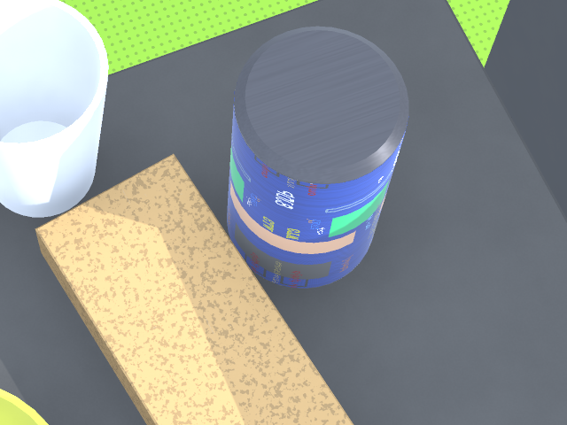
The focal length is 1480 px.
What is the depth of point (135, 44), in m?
1.579
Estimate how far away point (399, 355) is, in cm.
64.4
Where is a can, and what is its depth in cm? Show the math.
Location: (313, 153)
Opposite edges: (230, 152), (395, 162)
Size in pixels = sqrt((395 - 230)^2 + (162 - 152)^2) = 165 px
Actual size: about 6.5 cm
Distance from the camera = focal length * actual size / size in pixels = 1480 * 6.5 / 165 = 58.3 cm
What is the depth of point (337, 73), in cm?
55.7
